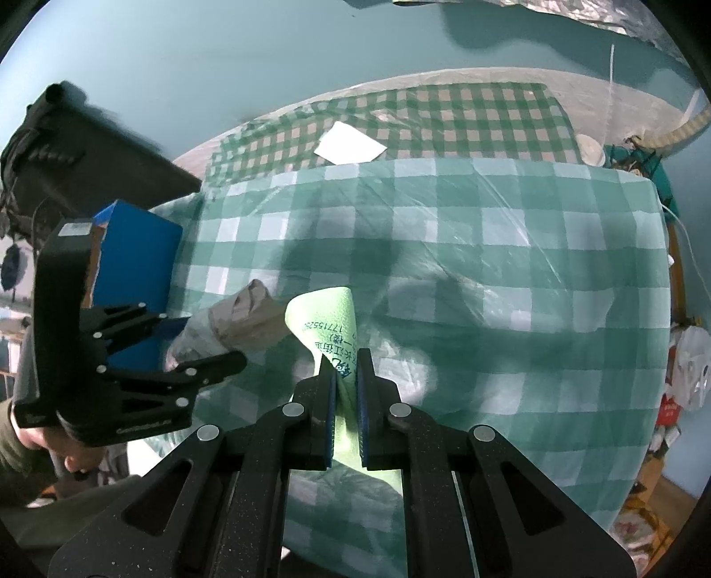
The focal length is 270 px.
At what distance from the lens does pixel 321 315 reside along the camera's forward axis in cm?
11.8

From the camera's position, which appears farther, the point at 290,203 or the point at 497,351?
the point at 290,203

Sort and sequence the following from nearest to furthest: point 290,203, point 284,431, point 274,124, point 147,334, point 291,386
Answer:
point 284,431, point 147,334, point 291,386, point 290,203, point 274,124

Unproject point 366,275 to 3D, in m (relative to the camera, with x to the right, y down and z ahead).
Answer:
(0.017, -0.009, 0.210)

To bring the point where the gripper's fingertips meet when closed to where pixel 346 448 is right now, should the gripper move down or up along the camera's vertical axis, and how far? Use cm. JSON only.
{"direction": "down", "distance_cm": 3.2}

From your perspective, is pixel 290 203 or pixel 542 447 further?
pixel 290 203

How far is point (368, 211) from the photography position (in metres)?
0.22

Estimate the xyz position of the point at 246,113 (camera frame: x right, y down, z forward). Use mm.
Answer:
(-335, -599, 762)

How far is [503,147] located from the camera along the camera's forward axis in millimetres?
494

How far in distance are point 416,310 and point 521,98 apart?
0.70 m

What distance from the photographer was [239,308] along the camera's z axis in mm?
178

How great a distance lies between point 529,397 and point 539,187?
155mm

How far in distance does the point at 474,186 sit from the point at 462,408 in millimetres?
164

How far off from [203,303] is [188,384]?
0.16 m

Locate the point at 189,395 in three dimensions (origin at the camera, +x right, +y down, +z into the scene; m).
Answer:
(-0.092, 0.064, 0.136)

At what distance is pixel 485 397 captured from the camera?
15.6cm

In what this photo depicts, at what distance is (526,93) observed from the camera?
0.46m

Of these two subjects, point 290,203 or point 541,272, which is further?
point 290,203

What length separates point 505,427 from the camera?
0.474 ft

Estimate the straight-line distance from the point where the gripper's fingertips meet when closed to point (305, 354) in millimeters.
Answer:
95

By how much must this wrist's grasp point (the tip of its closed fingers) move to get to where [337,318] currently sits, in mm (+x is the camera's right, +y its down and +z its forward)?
(-4, -24, -14)

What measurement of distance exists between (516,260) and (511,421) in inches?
4.40

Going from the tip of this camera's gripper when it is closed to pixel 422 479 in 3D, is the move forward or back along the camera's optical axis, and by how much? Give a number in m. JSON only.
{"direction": "back", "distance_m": 0.082}

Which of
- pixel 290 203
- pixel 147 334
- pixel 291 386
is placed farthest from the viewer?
pixel 290 203

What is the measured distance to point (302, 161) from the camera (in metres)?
0.73

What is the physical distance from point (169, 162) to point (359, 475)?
1383 mm

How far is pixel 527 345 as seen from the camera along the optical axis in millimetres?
151
